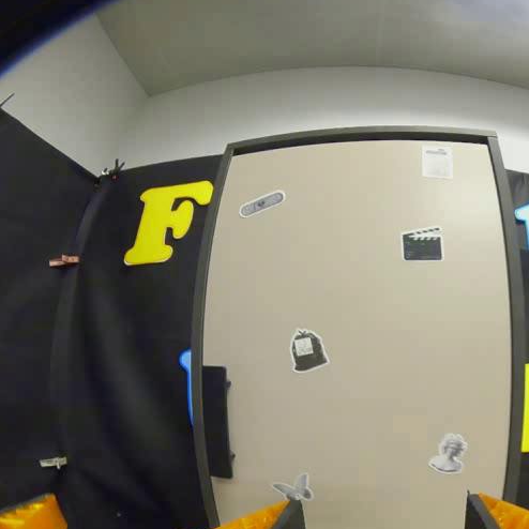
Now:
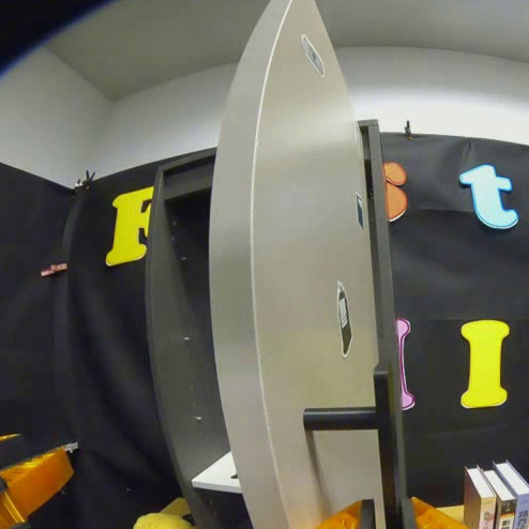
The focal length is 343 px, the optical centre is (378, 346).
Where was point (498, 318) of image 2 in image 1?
out of view
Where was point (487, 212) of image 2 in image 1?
out of view
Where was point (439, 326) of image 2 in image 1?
hidden
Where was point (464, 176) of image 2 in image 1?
[518, 212]
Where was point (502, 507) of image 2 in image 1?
out of view
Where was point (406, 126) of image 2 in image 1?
hidden
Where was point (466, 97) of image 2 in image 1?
[518, 137]
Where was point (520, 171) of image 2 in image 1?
out of view
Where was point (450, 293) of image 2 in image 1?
hidden
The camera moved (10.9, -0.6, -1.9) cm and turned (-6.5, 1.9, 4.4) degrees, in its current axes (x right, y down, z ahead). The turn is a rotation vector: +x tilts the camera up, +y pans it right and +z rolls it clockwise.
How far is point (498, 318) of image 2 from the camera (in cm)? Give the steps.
Same point in image 1: out of view, so can't triangulate
Depth by eye ~ 99.6 cm
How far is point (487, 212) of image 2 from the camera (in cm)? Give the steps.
Same point in image 1: out of view, so can't triangulate
Depth by eye ~ 96.4 cm
